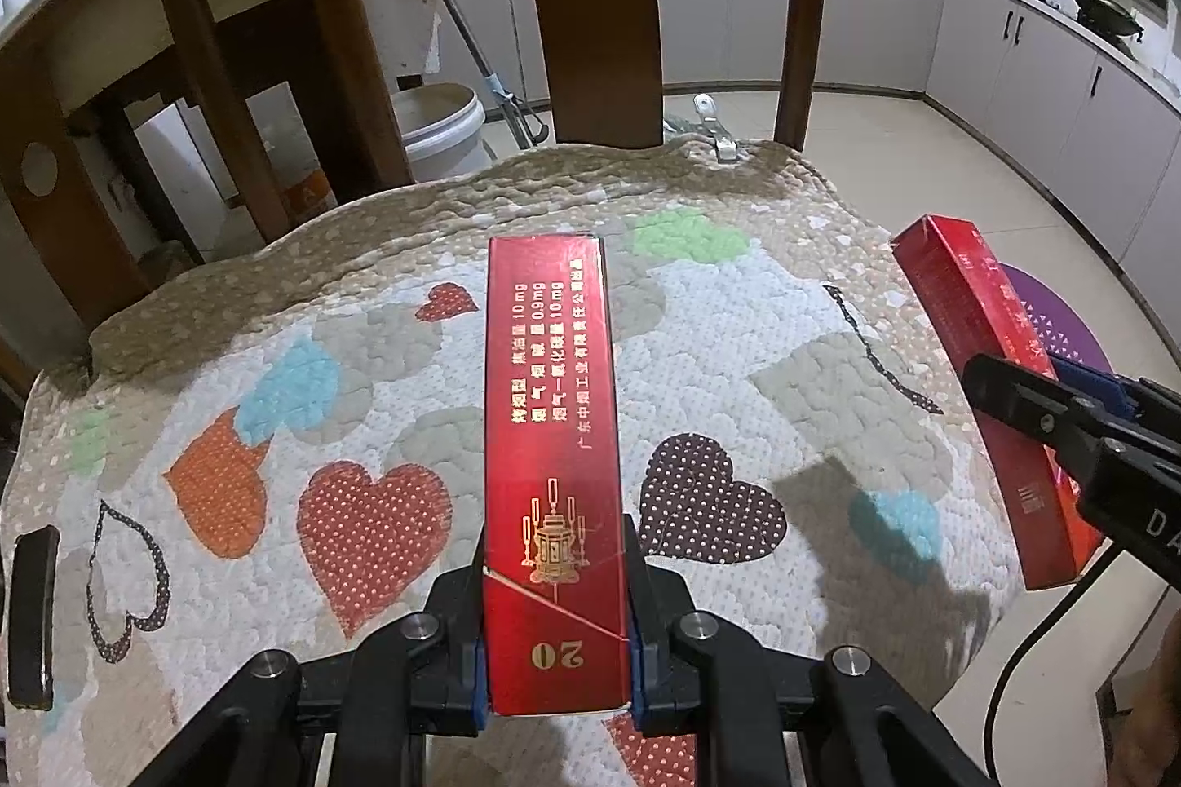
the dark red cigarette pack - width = 2 cm
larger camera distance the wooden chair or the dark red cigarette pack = the wooden chair
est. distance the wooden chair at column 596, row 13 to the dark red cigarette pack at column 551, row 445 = 36 cm
